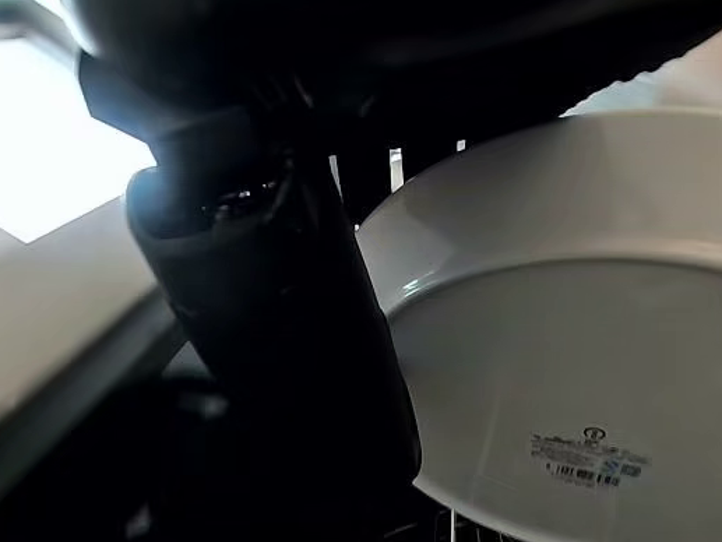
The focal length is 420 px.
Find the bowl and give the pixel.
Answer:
[591,401]

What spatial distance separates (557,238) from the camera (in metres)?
0.10

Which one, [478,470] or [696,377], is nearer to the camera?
[696,377]

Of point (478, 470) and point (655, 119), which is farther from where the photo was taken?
point (478, 470)

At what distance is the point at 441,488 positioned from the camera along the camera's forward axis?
0.16m

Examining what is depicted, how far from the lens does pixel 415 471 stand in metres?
0.10

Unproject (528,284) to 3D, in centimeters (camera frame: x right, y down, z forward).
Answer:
(4.0, 0.3, 10.3)

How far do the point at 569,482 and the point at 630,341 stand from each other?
66 mm

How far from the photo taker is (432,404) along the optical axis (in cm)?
13.3

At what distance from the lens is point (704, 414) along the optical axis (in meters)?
0.12

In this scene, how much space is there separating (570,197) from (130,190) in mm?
90

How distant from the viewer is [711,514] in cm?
13.7

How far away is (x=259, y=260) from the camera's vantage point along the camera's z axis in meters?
0.06

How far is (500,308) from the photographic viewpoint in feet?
0.35

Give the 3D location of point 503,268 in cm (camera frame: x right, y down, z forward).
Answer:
(3.4, 0.0, 10.1)

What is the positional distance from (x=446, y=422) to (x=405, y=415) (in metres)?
0.05

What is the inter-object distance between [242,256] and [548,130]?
8.0 cm
